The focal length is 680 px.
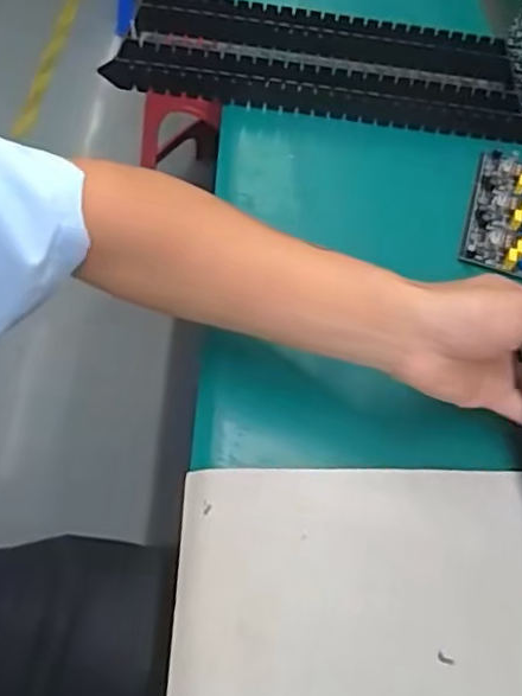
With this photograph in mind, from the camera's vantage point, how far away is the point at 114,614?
0.554 metres

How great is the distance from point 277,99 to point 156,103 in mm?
644

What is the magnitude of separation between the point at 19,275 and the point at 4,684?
319mm

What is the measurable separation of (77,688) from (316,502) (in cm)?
25.2

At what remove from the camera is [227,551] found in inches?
15.66

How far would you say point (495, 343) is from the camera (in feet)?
1.225

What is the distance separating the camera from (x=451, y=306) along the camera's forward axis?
0.366 m

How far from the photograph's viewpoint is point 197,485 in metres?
0.417

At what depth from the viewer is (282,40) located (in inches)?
25.67

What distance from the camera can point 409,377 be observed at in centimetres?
38.7

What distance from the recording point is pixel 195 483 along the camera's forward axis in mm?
419

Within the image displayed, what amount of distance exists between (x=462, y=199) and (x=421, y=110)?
3.59 inches

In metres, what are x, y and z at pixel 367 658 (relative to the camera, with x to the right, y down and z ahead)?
(0.058, 0.158, 0.372)

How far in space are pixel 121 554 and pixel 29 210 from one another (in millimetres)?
326

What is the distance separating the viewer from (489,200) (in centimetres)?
55.1

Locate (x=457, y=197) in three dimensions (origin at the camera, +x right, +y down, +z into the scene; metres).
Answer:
(0.183, -0.142, 0.601)

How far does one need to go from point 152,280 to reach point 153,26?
387mm

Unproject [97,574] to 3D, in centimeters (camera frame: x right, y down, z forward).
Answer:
(-12.5, 17.2, 57.5)
